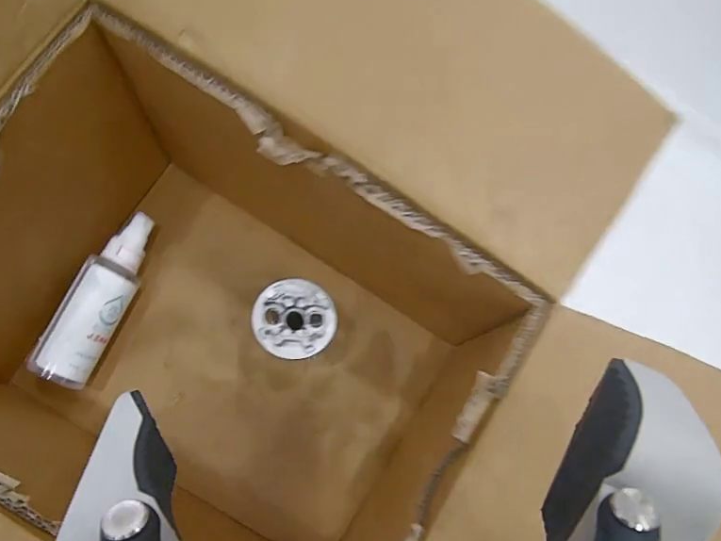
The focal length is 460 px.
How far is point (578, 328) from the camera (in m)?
0.238
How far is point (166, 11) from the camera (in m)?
0.220
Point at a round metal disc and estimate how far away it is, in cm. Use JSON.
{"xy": [295, 319], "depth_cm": 33.3}
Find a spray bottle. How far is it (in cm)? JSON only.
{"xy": [88, 306], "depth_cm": 32.0}
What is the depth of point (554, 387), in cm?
23.1
